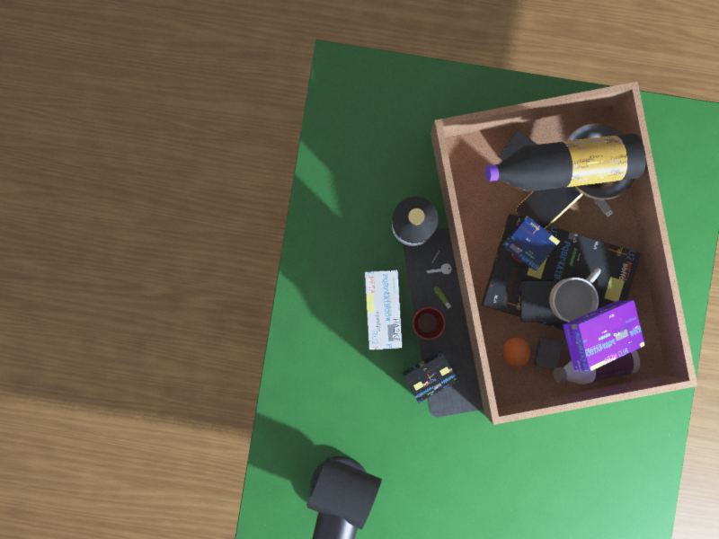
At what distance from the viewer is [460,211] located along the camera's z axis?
9.563ft

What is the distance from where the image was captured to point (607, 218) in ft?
9.55

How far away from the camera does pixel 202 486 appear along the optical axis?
358.8 cm

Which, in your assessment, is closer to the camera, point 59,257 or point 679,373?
point 679,373

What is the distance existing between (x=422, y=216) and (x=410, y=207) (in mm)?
47

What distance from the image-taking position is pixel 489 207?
2.91 meters

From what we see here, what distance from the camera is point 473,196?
2915mm

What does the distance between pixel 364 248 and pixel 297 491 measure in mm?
528

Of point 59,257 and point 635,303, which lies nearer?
point 635,303

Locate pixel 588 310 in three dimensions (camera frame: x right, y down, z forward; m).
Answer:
(0.461, 0.082, 2.809)

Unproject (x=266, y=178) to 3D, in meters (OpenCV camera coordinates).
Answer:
(-0.241, -0.236, 3.606)

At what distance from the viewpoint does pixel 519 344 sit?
2.85 meters

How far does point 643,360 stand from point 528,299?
0.29 meters

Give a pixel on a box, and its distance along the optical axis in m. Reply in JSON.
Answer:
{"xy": [603, 335], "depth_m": 2.685}

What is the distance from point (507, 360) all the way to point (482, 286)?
0.17m

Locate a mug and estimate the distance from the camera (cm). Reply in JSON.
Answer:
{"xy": [574, 297], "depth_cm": 281.0}

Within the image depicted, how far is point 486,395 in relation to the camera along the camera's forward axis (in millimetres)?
2724

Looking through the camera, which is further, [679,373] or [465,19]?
[465,19]

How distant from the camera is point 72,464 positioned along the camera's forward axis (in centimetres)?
359.4
